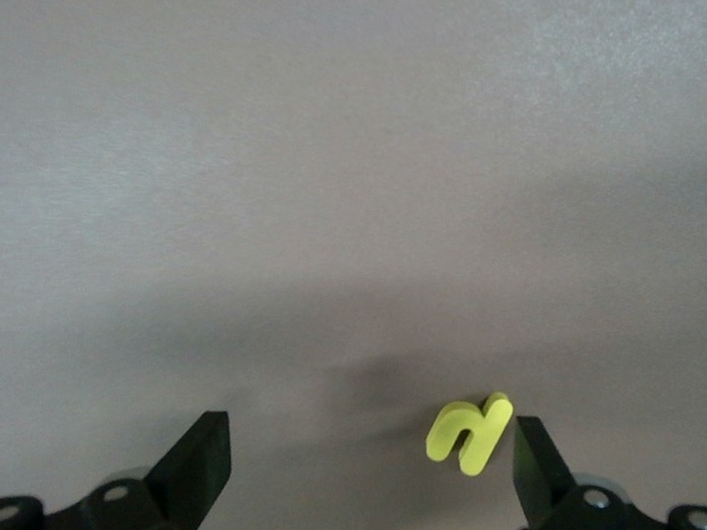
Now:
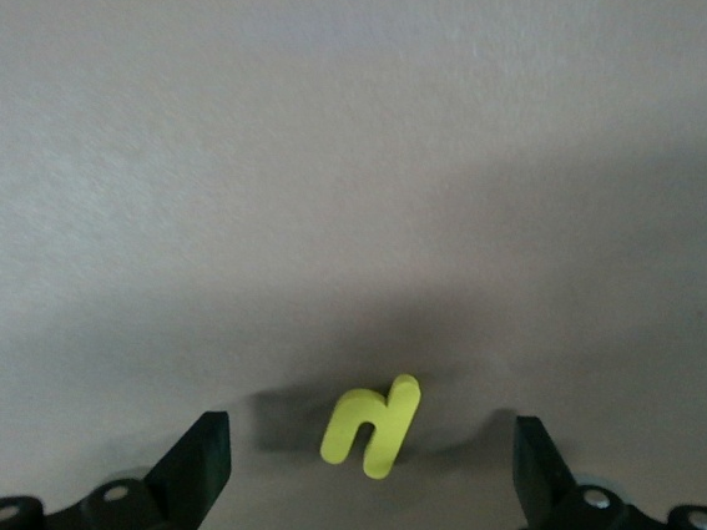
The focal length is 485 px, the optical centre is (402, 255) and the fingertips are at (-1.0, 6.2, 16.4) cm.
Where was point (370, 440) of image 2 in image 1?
[467, 444]
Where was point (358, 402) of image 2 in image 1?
[460, 413]
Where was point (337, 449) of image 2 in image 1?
[440, 449]
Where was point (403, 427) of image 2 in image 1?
[496, 435]
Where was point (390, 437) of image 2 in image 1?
[485, 442]
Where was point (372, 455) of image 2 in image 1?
[468, 456]
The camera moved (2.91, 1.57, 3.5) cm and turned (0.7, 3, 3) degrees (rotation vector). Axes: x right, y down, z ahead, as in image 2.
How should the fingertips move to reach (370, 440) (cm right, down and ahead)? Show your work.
Same point in image 1: (467, 444)
Lens distortion: small
With the camera's turn undone = (467, 444) rotated by (-0.7, -3, -3) degrees = (451, 447)
Parallax in x = 451 − 370 = 81 px
Pixels from centre = 451 − 402 = 49 px
Depth = (focal length × move right − pixels from centre × move ahead) ÷ parallax = (485 × 2.91 − 49 × 3.5) ÷ 81 = (1411.35 − 171.5) ÷ 81 = 1239.85 ÷ 81 = 15.3 cm
Right of the camera = (x − centre x) × depth ÷ focal length = (370 − 402) × 15.3 ÷ 485 = -1.0 cm
Down from the camera = (y − centre y) × depth ÷ focal length = (440 − 255) × 15.3 ÷ 485 = 5.8 cm
From the fingertips = (right, down, depth) − fingertips = (-1.0, 5.8, 15.3) − (-1.0, 6.2, 16.4) = (0.0, -0.4, -1.1) cm
Would the fingertips close on that exact spot? yes
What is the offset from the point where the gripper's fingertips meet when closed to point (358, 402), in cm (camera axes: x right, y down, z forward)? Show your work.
Same point in image 1: (460, 413)
Lens distortion: small
With the camera's turn undone = (460, 413) rotated by (-0.7, -3, -3) degrees = (443, 416)
Parallax in x = 443 − 358 = 85 px
Pixels from centre = 443 − 402 = 41 px
Depth = (focal length × move right − pixels from centre × move ahead) ÷ parallax = (485 × 2.91 − 41 × 3.5) ÷ 85 = (1411.35 − 143.5) ÷ 85 = 1267.85 ÷ 85 = 14.9 cm
Right of the camera = (x − centre x) × depth ÷ focal length = (358 − 402) × 14.9 ÷ 485 = -1.4 cm
Down from the camera = (y − centre y) × depth ÷ focal length = (402 − 255) × 14.9 ÷ 485 = 4.5 cm
From the fingertips = (right, down, depth) − fingertips = (-1.4, 4.5, 14.9) − (-1.0, 6.2, 16.4) = (-0.4, -1.7, -1.5) cm
Would the fingertips close on that exact spot? no
